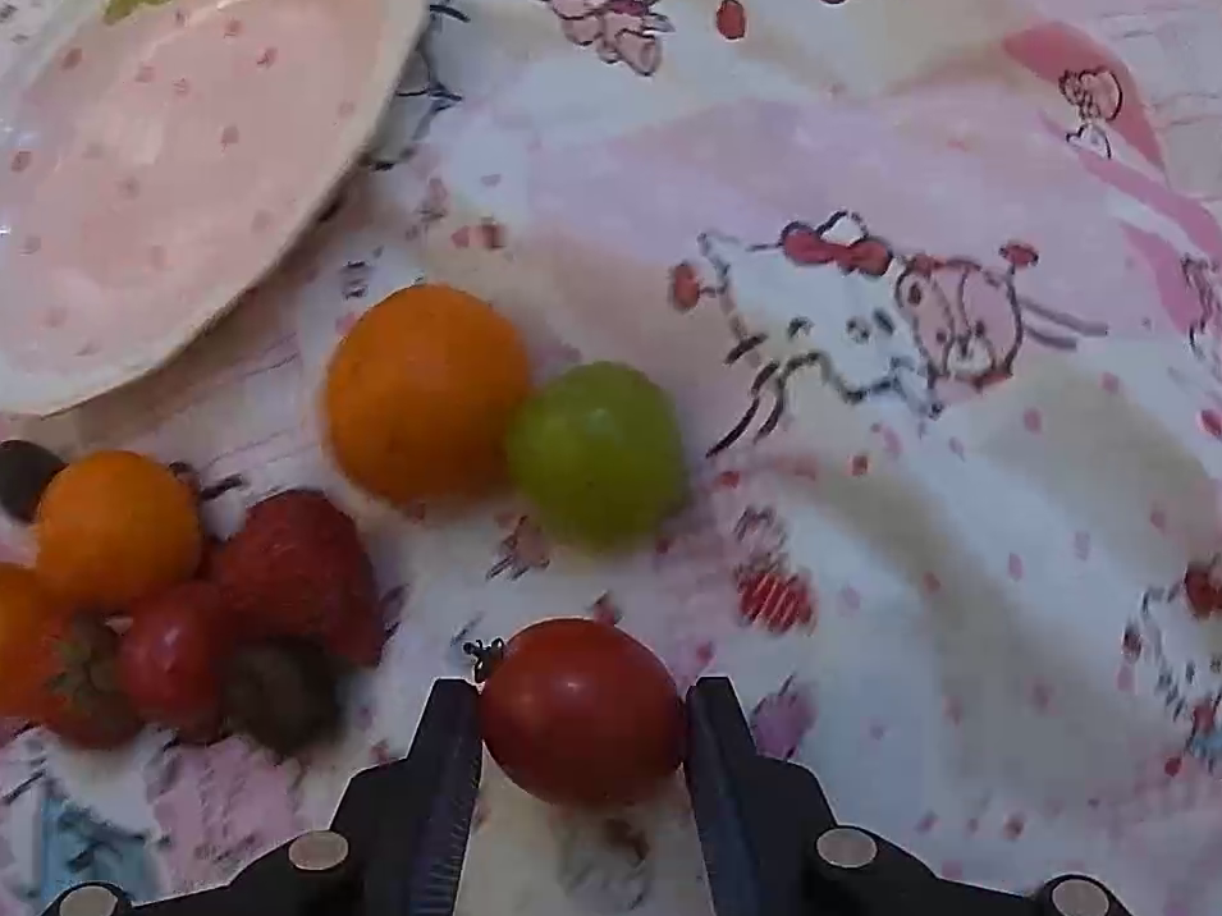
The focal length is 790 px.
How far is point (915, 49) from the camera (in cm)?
14.3
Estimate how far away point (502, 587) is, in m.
0.15
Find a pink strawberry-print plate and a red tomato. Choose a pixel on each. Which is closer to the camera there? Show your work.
Pink strawberry-print plate: pixel (183, 117), depth ~ 21.3 cm
Red tomato: pixel (582, 717), depth ~ 10.9 cm
Depths: 10.9 < 21.3
Closer to the camera: red tomato
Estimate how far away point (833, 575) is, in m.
0.13
